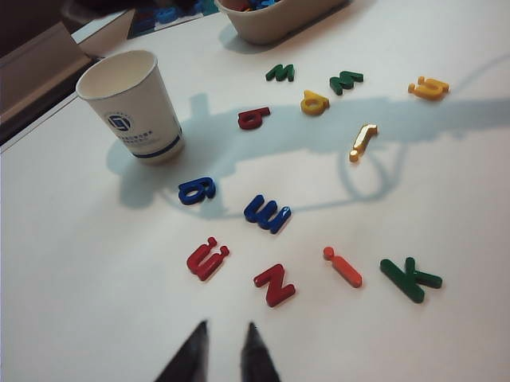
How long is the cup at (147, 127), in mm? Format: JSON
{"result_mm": 101}
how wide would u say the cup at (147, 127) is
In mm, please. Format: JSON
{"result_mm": 57}
